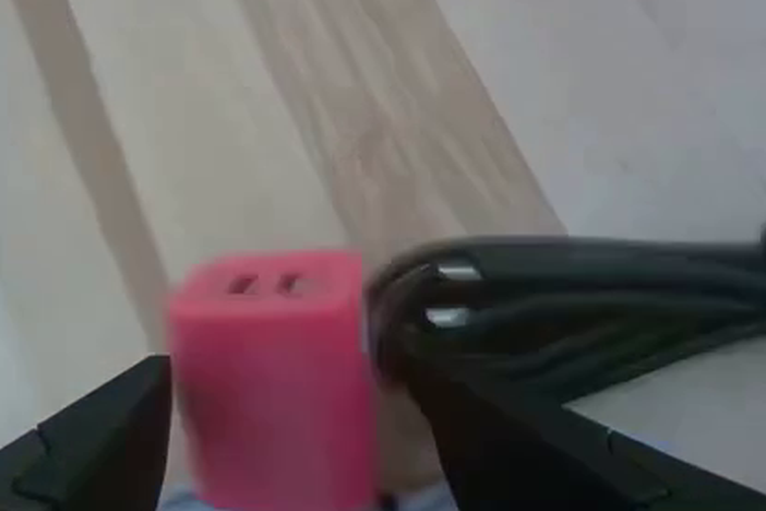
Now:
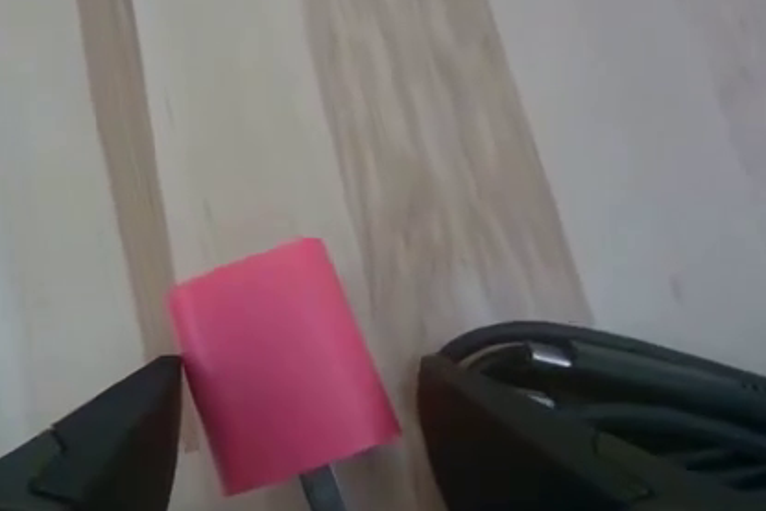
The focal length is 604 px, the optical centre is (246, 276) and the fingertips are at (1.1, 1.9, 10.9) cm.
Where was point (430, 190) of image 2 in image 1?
[381, 122]
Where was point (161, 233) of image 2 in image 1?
[142, 220]
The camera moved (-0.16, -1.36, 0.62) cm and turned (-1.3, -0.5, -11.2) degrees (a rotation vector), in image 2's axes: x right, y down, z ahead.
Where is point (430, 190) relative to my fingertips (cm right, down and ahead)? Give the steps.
Same point in image 1: (381, 122)
Lens distortion: small
With the camera's turn undone = (381, 122) rotated by (1.3, 0.5, 11.2) degrees = (416, 137)
Disparity in y = 137 - 190 = -53 px
Pixels from centre = 137 - 276 = -139 px
Depth = (focal length * move down - pixels from centre * move ahead) / disparity = (604 * (-1.36) - (-139) * 0.62) / (-53) = (-821.44 - (-86.18)) / (-53) = -735.26 / (-53) = 13.9 cm
Right of the camera = (x - centre x) * depth / focal length = (430 - 246) * 13.9 / 604 = 4.2 cm
Down from the camera = (y - centre y) * depth / focal length = (190 - 276) * 13.9 / 604 = -2.0 cm
From the fingertips = (right, down, depth) - fingertips = (4.2, -2.0, 13.9) - (1.1, 1.9, 10.9) = (3.1, -3.9, 3.0) cm
Is that point where the fingertips would close? no
